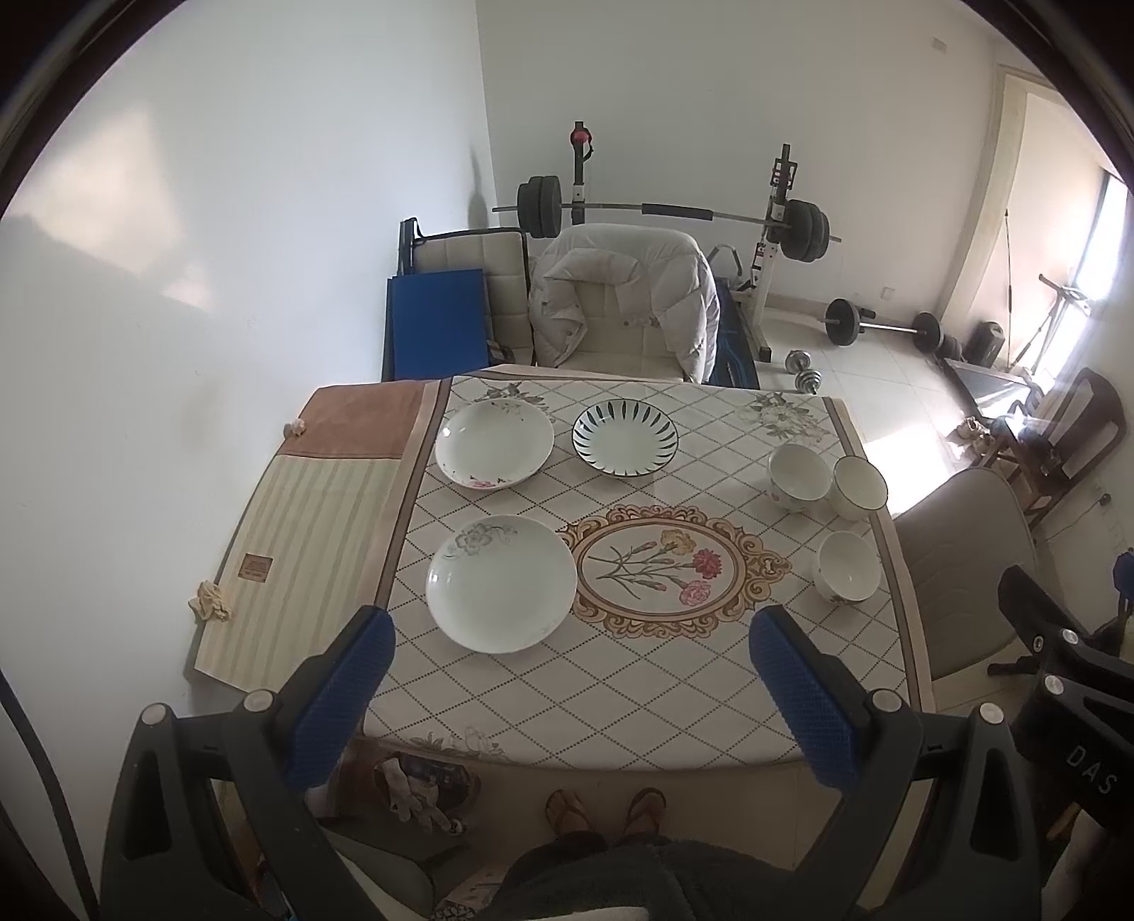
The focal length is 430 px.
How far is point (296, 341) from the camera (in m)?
0.794
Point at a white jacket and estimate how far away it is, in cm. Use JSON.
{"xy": [659, 273], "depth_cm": 115.5}
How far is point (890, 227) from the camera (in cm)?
174.7
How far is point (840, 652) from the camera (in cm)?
50.4
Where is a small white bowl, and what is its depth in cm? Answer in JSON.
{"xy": [848, 570], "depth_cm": 56.5}
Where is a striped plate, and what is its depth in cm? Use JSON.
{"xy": [620, 436], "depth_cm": 76.1}
